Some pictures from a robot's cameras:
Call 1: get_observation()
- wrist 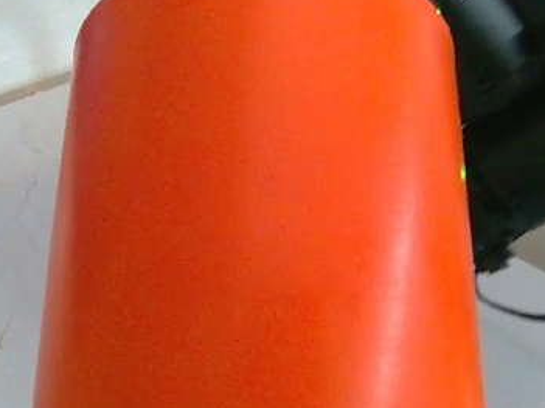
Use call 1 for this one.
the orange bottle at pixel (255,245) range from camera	5.9 cm
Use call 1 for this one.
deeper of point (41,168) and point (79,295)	point (41,168)
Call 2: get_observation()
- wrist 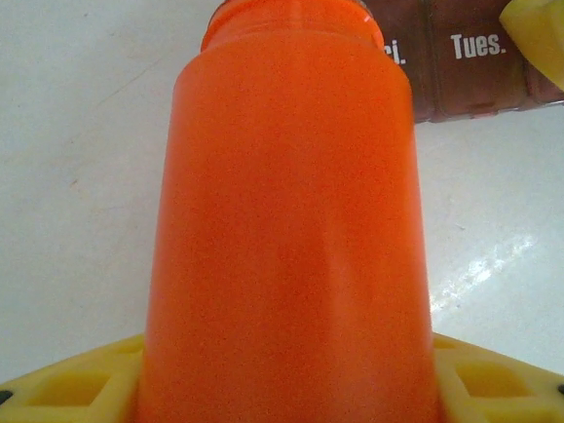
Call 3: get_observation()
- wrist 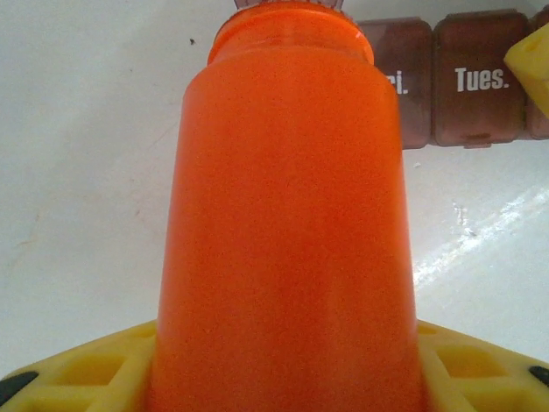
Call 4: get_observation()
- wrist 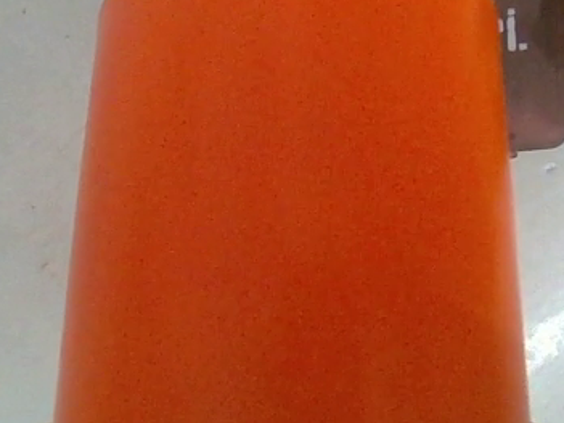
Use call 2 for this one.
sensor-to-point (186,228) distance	6.4 cm
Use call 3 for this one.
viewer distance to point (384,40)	10.3 cm
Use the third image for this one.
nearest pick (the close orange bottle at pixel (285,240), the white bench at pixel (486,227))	the close orange bottle
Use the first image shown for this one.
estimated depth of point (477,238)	27.1 cm
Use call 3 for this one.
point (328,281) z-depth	5.8 cm
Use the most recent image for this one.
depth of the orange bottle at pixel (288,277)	5.9 cm
